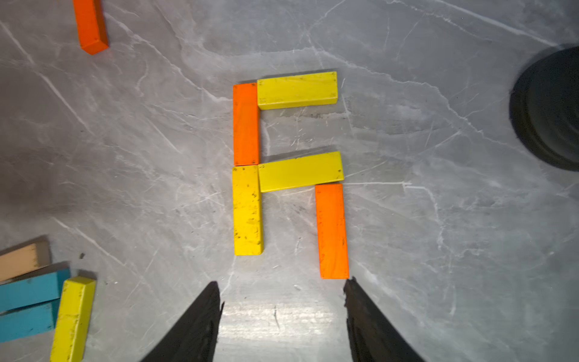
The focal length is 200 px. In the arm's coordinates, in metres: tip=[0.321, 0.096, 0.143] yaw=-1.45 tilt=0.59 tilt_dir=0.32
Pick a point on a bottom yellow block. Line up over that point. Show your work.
Bottom yellow block: at (248, 233)
Spot straight below the gripper: (300, 240)
Gap right in the picture ≈ -0.055 m
Gap up in the picture ≈ 0.009 m
Picture right, in the arm's axes = (cos(yaw), sin(yaw)) = (cos(-1.45), sin(-1.45)) = (0.121, -0.993)
Picture up, in the arm's axes = (-sin(yaw), cos(yaw)) = (0.993, 0.121)
Move = gap right · picture right + gap up · picture up = -0.055 · (0.121, -0.993) + 0.009 · (0.993, 0.121) = (0.002, 0.056) m
Target = tip + move = (0.321, 0.096) + (0.002, 0.056) = (0.323, 0.152) m
Distance to move = √(0.002² + 0.056²) = 0.056 m
Already lined up (within 0.02 m)? 0.056 ≥ 0.02, so no
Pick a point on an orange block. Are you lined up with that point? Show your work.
Orange block: at (332, 242)
Spot straight below the gripper: (300, 240)
Gap right in the picture ≈ 0.034 m
Gap up in the picture ≈ 0.002 m
Picture right, in the arm's axes = (cos(yaw), sin(yaw)) = (cos(-1.45), sin(-1.45)) = (0.121, -0.993)
Picture up, in the arm's axes = (-sin(yaw), cos(yaw)) = (0.993, 0.121)
Move = gap right · picture right + gap up · picture up = 0.034 · (0.121, -0.993) + 0.002 · (0.993, 0.121) = (0.006, -0.034) m
Target = tip + move = (0.321, 0.096) + (0.006, -0.034) = (0.327, 0.062) m
Distance to move = √(0.006² + (-0.034)²) = 0.035 m
Lined up (within 0.02 m)? 0.035 ≥ 0.02, so no
